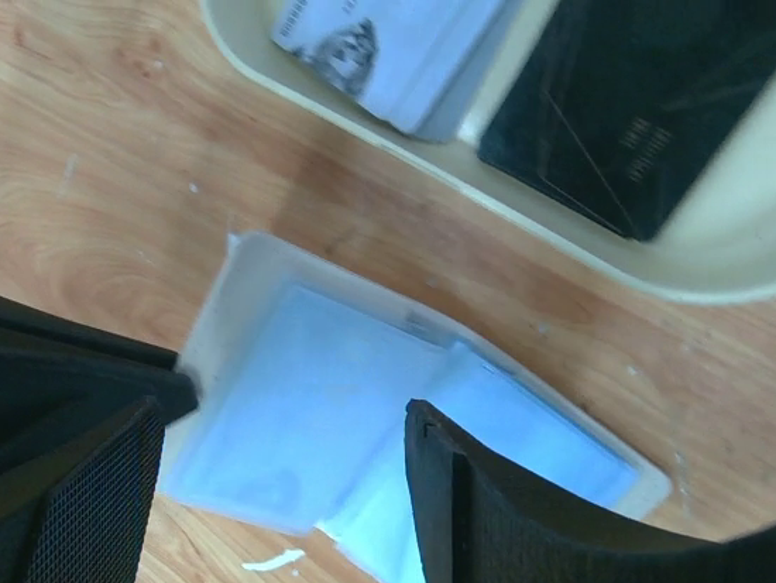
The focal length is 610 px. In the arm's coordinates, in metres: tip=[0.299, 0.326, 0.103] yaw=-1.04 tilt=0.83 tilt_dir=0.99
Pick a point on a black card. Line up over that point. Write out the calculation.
Black card: pixel (648, 71)
Where the gripper would land: (348, 381)
Error right in the picture ≈ 0.076 m
Error up in the picture ≈ 0.089 m
Picture right, in the arm's axes = (cos(yaw), sin(yaw)) = (cos(-1.04), sin(-1.04)) = (0.506, -0.862)
Picture up, in the arm's axes = (-sin(yaw), cos(yaw)) = (0.862, 0.506)
Move = error right × picture right + error up × picture up = 0.076 × (0.506, -0.862) + 0.089 × (0.862, 0.506) = (0.115, -0.020) m
Goal = tip + move = (0.299, 0.326) + (0.115, -0.020) = (0.414, 0.306) m
Distance to move = √(0.115² + (-0.020)²) = 0.117 m
Lined up before moving (within 0.02 m)? 0.117 ≥ 0.02, so no
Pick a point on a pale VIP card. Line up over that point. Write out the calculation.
Pale VIP card: pixel (364, 41)
Where the gripper would land: (348, 381)
Error right in the picture ≈ -0.005 m (measured in the arm's xy plane; from this camera angle, the point appears right of the landing spot)
Error up in the picture ≈ 0.106 m
Picture right, in the arm's axes = (cos(yaw), sin(yaw)) = (cos(-1.04), sin(-1.04)) = (0.506, -0.862)
Picture up, in the arm's axes = (-sin(yaw), cos(yaw)) = (0.862, 0.506)
Move = error right × picture right + error up × picture up = -0.005 × (0.506, -0.862) + 0.106 × (0.862, 0.506) = (0.089, 0.058) m
Goal = tip + move = (0.299, 0.326) + (0.089, 0.058) = (0.388, 0.384) m
Distance to move = √(0.089² + 0.058²) = 0.106 m
Lined up before moving (within 0.02 m)? 0.106 ≥ 0.02, so no
